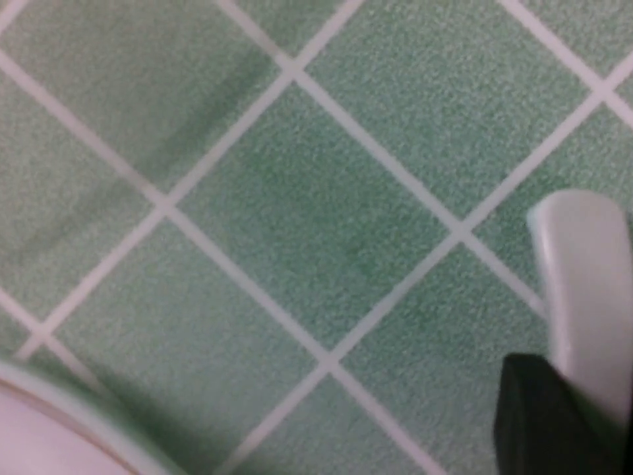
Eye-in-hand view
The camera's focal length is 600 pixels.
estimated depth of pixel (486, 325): 0.119m.
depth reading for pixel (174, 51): 0.124m.
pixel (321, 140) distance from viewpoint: 0.122m.
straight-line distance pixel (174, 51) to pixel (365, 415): 0.084m.
